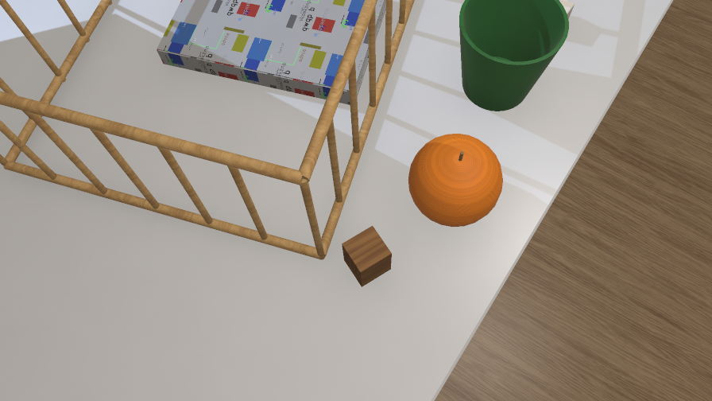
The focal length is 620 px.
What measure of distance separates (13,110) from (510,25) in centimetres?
45.4

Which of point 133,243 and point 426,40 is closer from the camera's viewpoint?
point 133,243

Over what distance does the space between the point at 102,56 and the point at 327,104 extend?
0.311 metres

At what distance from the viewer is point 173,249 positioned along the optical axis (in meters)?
0.506

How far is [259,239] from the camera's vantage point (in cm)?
49.8

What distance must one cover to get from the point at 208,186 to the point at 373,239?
158 mm

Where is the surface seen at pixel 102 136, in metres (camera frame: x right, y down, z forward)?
(-0.167, -0.042, 0.407)

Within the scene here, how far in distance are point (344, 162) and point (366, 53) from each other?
0.361 ft

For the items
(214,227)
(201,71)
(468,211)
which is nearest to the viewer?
(468,211)

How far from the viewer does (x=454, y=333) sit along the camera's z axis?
47.0cm

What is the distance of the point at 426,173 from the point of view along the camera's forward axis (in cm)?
46.2

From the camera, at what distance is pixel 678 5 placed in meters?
1.407

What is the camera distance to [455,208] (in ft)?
1.503

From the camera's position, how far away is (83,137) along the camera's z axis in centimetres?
55.3

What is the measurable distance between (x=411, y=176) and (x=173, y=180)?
0.206m

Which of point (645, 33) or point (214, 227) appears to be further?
point (645, 33)

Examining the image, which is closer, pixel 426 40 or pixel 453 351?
pixel 453 351

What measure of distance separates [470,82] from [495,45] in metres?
0.057

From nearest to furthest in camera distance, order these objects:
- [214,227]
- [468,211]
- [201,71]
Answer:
1. [468,211]
2. [214,227]
3. [201,71]

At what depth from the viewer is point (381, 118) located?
0.551m

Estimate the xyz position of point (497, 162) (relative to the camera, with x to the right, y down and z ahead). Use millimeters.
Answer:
(106, -29, 468)

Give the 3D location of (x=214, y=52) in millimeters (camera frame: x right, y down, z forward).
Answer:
(-128, -133, 561)

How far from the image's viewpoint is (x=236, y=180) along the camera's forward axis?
1.311ft
